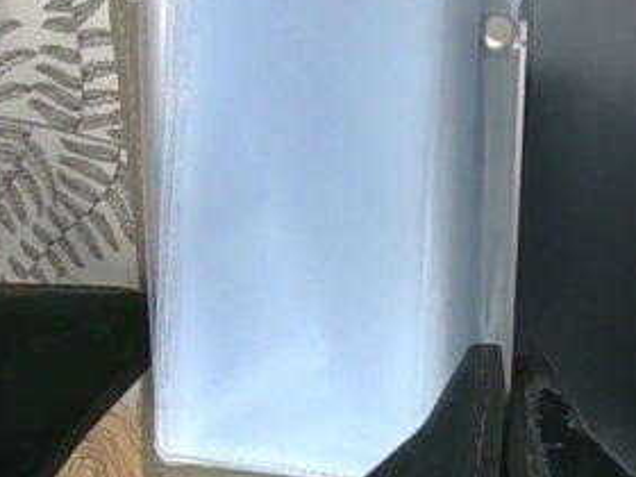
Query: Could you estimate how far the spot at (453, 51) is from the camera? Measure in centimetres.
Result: I'd estimate 17.7 cm.
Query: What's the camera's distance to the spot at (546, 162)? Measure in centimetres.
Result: About 16.8 cm from the camera.
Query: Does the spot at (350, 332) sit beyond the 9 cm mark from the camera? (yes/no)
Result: Yes.
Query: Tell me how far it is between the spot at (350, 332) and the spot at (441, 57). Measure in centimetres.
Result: Around 5.3 cm.
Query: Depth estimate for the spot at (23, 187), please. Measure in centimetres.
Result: About 23.6 cm from the camera.
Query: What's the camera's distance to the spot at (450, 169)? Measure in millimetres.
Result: I'd estimate 176 mm.
